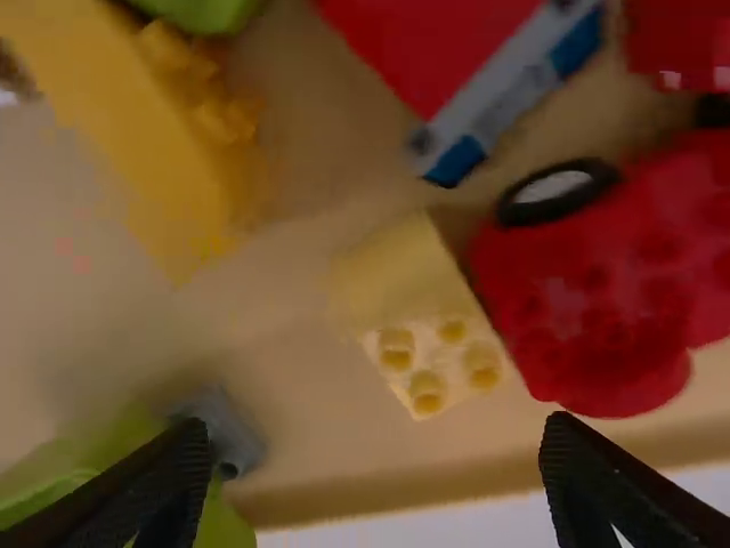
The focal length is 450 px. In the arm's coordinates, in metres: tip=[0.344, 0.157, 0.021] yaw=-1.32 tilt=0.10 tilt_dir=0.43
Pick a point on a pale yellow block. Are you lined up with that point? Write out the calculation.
Pale yellow block: at (428, 331)
Where the gripper would land: (378, 370)
Error right in the picture ≈ 0.012 m
Error up in the picture ≈ 0.012 m
Picture right, in the arm's axes = (cos(yaw), sin(yaw)) = (cos(-1.32), sin(-1.32)) = (0.248, -0.969)
Picture up, in the arm's axes = (-sin(yaw), cos(yaw)) = (0.969, 0.248)
Move = error right × picture right + error up × picture up = 0.012 × (0.248, -0.969) + 0.012 × (0.969, 0.248) = (0.015, -0.009) m
Target = tip + move = (0.344, 0.157) + (0.015, -0.009) = (0.359, 0.148) m
Distance to move = √(0.015² + (-0.009)²) = 0.017 m
Lined up (within 0.02 m)? 0.017 < 0.02, so yes
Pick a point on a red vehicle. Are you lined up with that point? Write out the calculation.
Red vehicle: at (605, 287)
Where the gripper would land: (378, 370)
Error right in the picture ≈ 0.052 m
Error up in the picture ≈ 0.028 m
Picture right, in the arm's axes = (cos(yaw), sin(yaw)) = (cos(-1.32), sin(-1.32)) = (0.248, -0.969)
Picture up, in the arm's axes = (-sin(yaw), cos(yaw)) = (0.969, 0.248)
Move = error right × picture right + error up × picture up = 0.052 × (0.248, -0.969) + 0.028 × (0.969, 0.248) = (0.040, -0.043) m
Target = tip + move = (0.344, 0.157) + (0.040, -0.043) = (0.384, 0.114) m
Distance to move = √(0.040² + (-0.043)²) = 0.059 m
Lined up (within 0.02 m)? 0.059 ≥ 0.02, so no
